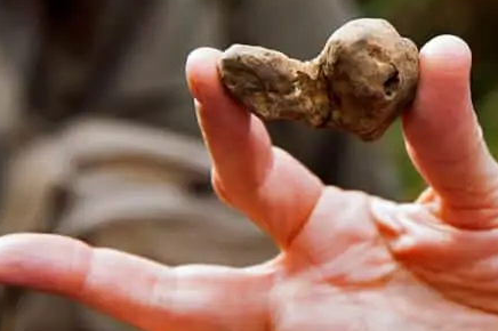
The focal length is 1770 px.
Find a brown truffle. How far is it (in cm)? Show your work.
Position in the image: (329, 80)
Endpoints: (224, 85), (418, 73)
Apparent size = sqrt((418 - 224)**2 + (85 - 73)**2) = 194 px
Physical size ~ 5.3 cm
Distance = focal length * physical size / apparent size = 1770 * 5.3 / 194 = 48.4 cm
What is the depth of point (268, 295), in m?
0.534
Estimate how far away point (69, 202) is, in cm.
64.6
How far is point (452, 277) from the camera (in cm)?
52.6
